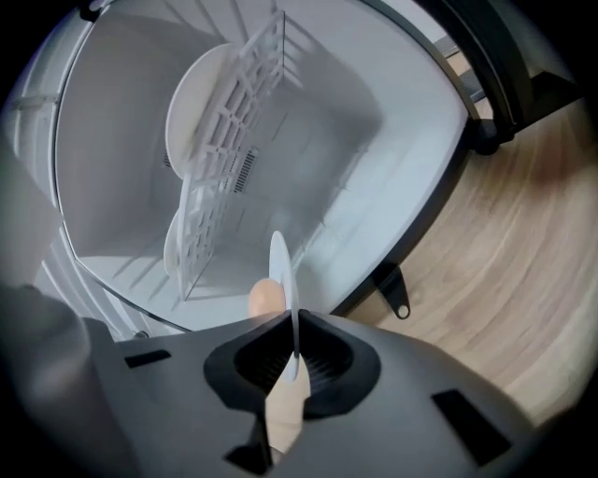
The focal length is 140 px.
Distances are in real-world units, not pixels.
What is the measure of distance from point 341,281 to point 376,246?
0.052 meters

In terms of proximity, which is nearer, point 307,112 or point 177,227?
point 177,227

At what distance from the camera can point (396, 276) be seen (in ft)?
0.387

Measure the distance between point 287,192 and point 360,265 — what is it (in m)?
0.210

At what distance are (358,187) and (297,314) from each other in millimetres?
164

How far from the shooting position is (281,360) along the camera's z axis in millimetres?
86

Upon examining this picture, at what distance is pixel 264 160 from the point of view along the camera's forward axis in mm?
244

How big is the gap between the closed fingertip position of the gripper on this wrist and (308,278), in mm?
101

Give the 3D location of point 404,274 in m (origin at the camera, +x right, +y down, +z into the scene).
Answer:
(0.113, 0.035, 0.129)

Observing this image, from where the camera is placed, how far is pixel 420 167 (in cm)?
9.2

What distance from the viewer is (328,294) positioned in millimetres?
155

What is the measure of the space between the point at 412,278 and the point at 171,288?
32.8 cm

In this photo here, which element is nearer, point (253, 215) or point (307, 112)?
point (307, 112)

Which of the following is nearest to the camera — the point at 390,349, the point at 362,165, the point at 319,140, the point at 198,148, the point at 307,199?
the point at 390,349

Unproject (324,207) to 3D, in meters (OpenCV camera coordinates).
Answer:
(0.045, -0.060, 0.239)

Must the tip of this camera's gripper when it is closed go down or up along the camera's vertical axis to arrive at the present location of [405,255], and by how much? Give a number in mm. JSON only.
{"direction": "up", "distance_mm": 39}

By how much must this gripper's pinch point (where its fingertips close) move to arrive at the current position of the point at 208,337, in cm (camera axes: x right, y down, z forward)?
(-3.9, -0.4, -5.0)

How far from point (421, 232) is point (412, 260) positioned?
0.105 feet

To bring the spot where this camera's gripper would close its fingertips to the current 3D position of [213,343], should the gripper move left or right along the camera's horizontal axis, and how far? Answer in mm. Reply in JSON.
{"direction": "left", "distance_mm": 34}

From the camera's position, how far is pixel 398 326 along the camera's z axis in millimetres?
111

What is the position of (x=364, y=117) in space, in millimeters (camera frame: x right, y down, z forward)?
(94, -178, 152)

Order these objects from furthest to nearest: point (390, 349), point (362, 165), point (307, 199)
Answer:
1. point (307, 199)
2. point (362, 165)
3. point (390, 349)

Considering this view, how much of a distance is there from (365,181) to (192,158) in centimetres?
18.4

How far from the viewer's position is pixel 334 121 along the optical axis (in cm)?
20.4

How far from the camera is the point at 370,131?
0.164 m

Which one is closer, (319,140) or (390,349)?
(390,349)

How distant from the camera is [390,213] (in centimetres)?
11.4
